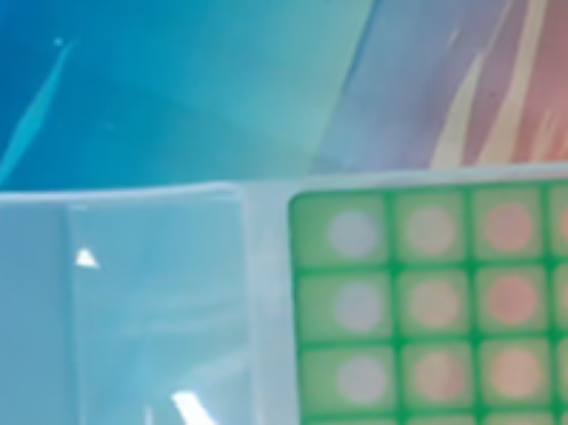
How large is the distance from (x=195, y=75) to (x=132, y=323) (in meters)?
0.086

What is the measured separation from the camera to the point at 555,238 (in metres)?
0.289

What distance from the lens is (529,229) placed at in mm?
290

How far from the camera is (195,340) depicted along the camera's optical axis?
0.446 meters

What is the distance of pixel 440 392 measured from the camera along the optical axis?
11.65 inches

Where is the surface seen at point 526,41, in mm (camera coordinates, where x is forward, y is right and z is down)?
(419, 80, -57)

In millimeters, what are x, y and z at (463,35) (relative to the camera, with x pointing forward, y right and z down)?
(423, 59, -59)

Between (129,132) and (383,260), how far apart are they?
17.3 centimetres

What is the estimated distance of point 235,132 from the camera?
17.37 inches

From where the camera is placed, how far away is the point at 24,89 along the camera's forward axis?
0.456 m

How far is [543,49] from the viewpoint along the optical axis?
1.371 ft

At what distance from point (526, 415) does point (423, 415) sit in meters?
0.024

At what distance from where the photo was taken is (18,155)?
45.7 centimetres

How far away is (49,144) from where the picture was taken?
45.5 centimetres

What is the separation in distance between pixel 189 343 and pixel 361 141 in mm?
89

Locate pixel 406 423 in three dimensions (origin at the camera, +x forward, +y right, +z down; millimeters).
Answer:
(298, 28, 49)
